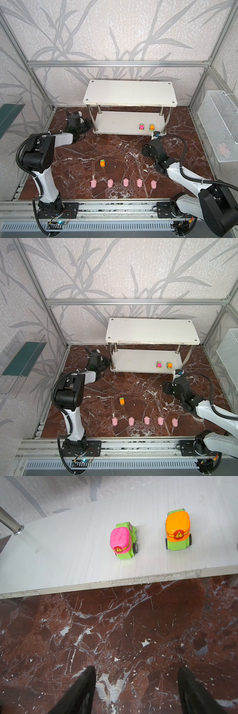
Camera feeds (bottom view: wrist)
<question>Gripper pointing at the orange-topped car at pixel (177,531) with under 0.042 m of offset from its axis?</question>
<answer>no</answer>
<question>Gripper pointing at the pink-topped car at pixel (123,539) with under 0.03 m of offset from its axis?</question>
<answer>no</answer>
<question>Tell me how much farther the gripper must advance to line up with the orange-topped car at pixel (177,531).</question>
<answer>roughly 0.092 m</answer>
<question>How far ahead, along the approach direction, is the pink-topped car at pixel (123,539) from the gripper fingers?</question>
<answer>roughly 0.113 m</answer>
